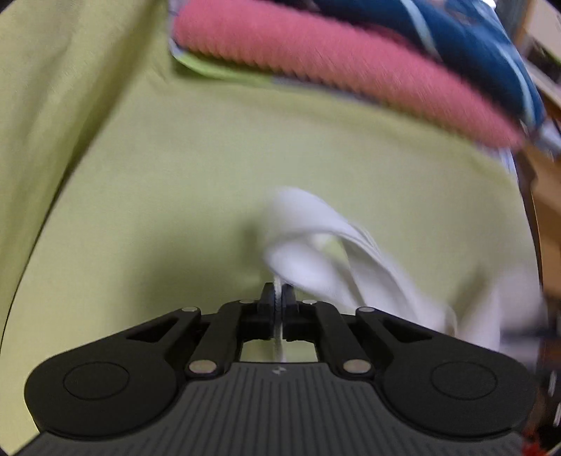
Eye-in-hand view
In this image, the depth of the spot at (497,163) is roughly 0.256 meters.
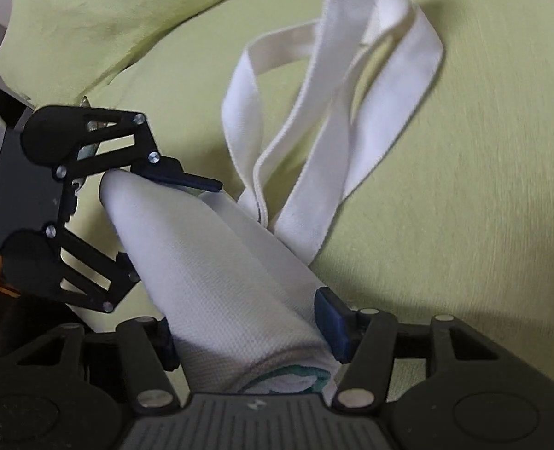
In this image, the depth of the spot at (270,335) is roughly 0.106 meters.
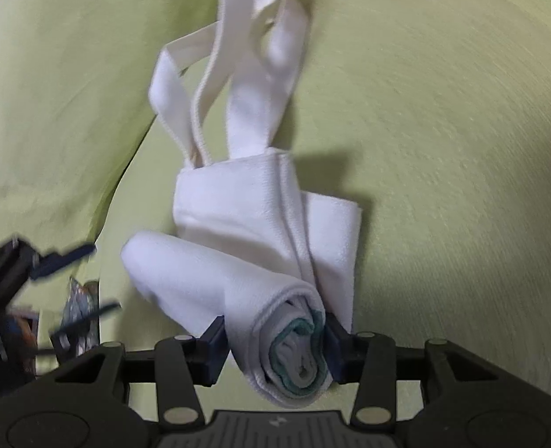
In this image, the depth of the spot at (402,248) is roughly 0.162 meters.
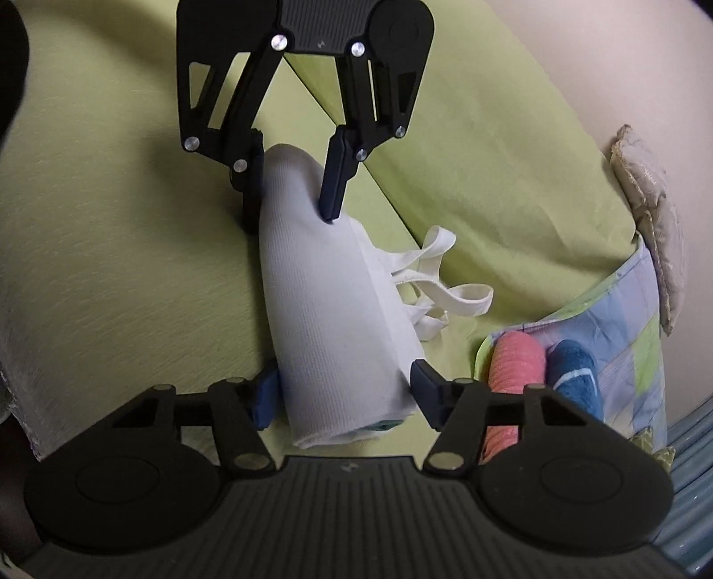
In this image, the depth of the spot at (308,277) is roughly 0.150 meters.
